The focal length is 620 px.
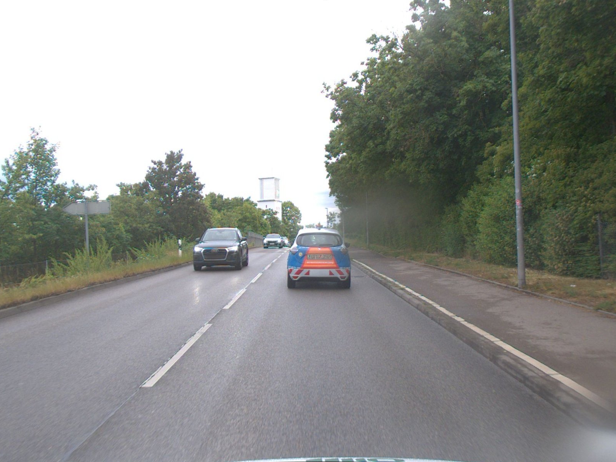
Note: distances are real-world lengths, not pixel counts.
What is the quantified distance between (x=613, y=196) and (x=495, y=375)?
878 cm

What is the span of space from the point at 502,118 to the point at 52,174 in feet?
69.1

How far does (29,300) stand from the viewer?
12.3 m

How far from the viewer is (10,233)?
28440 millimetres

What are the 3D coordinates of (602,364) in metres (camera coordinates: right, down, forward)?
(3.06, 1.33, 6.41)

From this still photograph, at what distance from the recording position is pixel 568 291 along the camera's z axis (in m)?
11.9

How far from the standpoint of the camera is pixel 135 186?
38.1 m

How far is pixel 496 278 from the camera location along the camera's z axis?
15637 mm

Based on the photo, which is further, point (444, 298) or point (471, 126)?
point (471, 126)

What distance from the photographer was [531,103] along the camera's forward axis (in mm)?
17768

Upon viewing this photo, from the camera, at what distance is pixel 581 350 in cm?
711

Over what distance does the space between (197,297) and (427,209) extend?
23.0 m

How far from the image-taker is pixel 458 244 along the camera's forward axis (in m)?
25.8

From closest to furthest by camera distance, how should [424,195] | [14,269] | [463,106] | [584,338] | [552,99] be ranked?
1. [584,338]
2. [552,99]
3. [463,106]
4. [14,269]
5. [424,195]

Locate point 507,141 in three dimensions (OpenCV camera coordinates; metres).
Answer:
(6.65, -2.83, 20.57)

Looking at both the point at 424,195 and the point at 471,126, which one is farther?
the point at 424,195

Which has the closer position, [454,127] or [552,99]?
[552,99]

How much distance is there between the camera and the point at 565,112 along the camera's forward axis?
1497 centimetres

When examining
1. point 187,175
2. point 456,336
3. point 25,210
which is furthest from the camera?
point 187,175

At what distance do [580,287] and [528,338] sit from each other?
490 cm

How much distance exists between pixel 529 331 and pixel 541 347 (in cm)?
97

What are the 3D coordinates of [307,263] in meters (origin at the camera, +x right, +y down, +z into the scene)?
(-0.02, 0.79, 15.71)

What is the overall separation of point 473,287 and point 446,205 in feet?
67.0
